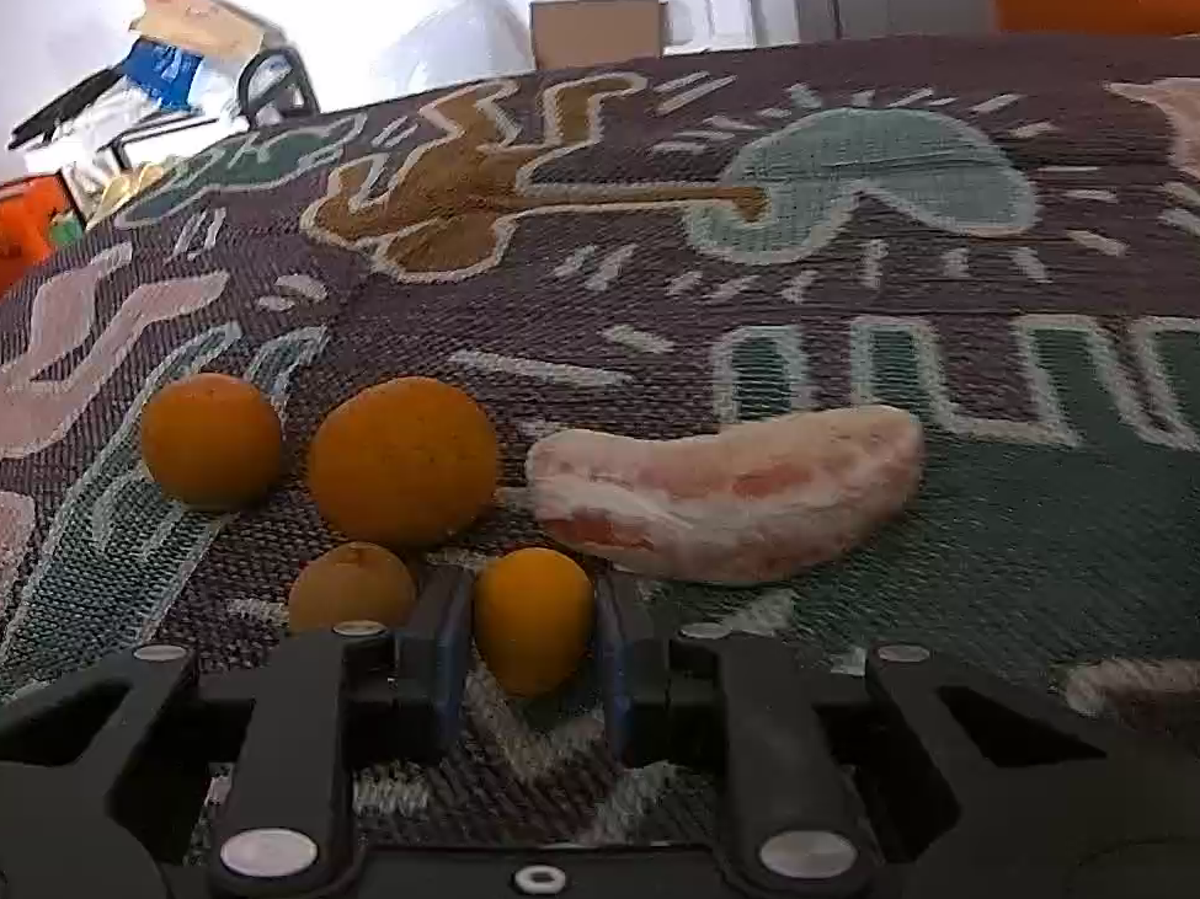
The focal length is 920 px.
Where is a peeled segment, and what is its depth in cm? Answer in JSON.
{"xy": [751, 503], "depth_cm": 17.0}
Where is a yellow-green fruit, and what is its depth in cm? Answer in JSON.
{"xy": [355, 581], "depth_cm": 17.0}
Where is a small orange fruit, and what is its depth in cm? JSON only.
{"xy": [211, 437], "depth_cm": 22.0}
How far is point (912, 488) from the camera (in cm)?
17.4
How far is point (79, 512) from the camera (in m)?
0.242
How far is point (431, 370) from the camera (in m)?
0.257
